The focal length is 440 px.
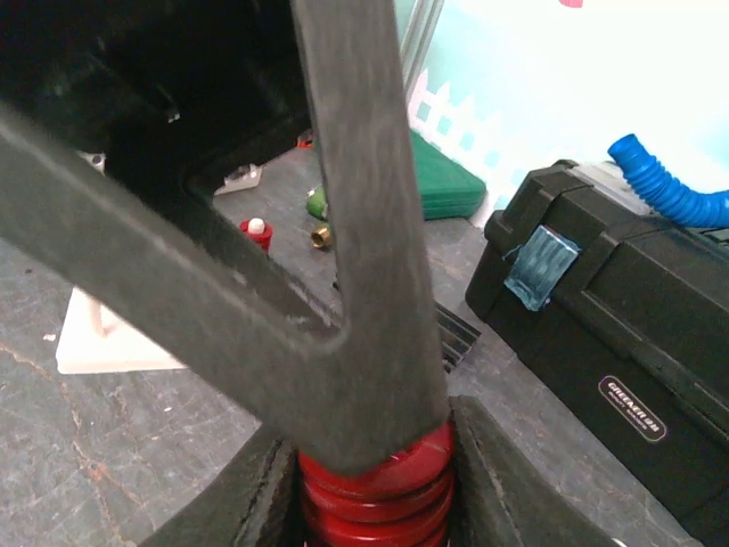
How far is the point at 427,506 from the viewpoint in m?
0.073

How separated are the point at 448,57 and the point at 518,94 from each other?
160 millimetres

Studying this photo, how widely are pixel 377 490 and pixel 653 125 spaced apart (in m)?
0.598

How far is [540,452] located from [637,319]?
13.6cm

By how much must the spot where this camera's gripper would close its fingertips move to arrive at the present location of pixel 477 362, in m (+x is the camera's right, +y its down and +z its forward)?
(0.115, 0.058, 0.346)

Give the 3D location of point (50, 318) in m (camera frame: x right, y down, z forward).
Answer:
(-0.243, 0.037, 0.342)

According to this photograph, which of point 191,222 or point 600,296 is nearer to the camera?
point 191,222

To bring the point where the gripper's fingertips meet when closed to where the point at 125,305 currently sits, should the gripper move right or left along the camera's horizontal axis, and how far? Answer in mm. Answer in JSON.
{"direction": "left", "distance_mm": 26}

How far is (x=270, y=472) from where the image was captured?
0.215ft

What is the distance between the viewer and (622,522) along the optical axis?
34.2 centimetres

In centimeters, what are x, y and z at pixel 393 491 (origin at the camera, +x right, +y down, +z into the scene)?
(0.5, 3.4, 6.8)

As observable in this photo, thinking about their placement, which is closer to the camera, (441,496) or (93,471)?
(441,496)

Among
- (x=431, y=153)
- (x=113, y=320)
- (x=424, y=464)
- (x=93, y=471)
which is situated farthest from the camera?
(x=431, y=153)

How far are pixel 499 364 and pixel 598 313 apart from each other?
0.115 metres

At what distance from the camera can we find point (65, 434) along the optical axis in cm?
27.8

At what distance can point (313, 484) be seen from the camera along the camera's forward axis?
0.238 feet

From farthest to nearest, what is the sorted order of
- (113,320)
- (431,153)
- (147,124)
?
1. (431,153)
2. (113,320)
3. (147,124)

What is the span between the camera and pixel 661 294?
334mm

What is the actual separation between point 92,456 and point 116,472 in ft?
0.063

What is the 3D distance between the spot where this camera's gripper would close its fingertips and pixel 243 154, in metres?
0.067

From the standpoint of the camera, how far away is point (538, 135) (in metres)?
0.628

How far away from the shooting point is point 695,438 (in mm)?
328

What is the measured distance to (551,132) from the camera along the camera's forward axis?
0.611m

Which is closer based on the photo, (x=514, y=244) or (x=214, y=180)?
(x=214, y=180)

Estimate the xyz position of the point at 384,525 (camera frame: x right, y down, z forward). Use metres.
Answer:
(0.004, 0.041, 0.071)

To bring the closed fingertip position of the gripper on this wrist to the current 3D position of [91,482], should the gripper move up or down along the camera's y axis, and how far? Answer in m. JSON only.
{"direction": "down", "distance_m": 0.093}

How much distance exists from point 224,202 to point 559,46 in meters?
0.488
